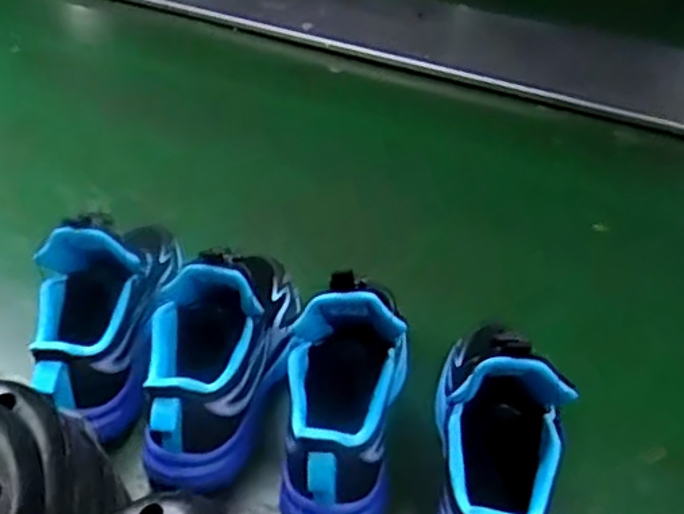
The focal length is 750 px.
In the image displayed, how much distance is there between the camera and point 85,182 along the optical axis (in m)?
0.927

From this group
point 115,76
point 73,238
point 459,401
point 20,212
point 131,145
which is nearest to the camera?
point 459,401

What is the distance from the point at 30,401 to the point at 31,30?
1.093m

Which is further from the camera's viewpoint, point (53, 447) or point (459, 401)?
point (459, 401)

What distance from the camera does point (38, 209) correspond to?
2.888 ft

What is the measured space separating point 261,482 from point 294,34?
32.43 inches

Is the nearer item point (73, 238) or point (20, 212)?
point (73, 238)

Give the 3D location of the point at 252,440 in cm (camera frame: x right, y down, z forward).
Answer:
(-7.2, 14.9, 61.1)

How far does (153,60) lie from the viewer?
1.261 m

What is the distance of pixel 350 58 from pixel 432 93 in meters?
0.162

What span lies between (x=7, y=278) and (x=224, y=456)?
34.6 cm

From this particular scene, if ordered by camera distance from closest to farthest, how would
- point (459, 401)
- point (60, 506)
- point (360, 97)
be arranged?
1. point (60, 506)
2. point (459, 401)
3. point (360, 97)

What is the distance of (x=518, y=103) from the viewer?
1.076 metres

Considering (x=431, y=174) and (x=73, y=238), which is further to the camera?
(x=431, y=174)

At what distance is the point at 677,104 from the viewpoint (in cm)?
110.4

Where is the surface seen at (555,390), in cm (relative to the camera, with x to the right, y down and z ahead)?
(14.4, 9.0, 50.6)

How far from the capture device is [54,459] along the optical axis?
0.333 meters

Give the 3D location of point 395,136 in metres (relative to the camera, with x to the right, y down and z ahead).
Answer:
(0.079, -0.176, 1.107)

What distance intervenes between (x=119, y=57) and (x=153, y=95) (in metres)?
0.084

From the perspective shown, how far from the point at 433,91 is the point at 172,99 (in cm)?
45.2

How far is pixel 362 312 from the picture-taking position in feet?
1.842

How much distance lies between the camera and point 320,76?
1.179 meters

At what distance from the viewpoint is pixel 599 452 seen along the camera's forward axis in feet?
1.980
